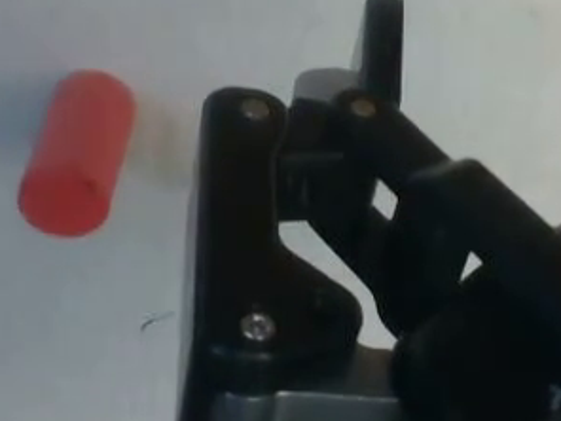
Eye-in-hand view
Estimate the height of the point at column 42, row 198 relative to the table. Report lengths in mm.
62

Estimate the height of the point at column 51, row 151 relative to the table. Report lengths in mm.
50

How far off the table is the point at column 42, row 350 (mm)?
0

